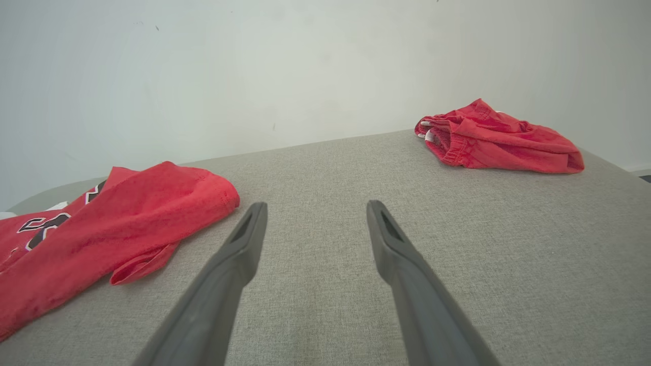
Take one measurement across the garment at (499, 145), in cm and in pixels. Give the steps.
True size ≈ 6.5 cm
Endpoints: (498, 167), (501, 112)
Size in pixels = √((501 - 498)² + (167 - 112)²) = 55 px
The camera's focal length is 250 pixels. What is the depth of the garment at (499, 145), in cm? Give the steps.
Depth = focal length × true size / size in pixels = 250 × 6.5 / 55 = 29.5 cm
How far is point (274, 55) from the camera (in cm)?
52.2
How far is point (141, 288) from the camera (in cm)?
21.4
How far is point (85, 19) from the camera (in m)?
0.485
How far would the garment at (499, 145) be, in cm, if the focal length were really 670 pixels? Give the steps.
Depth = focal length × true size / size in pixels = 670 × 6.5 / 55 = 79.2 cm
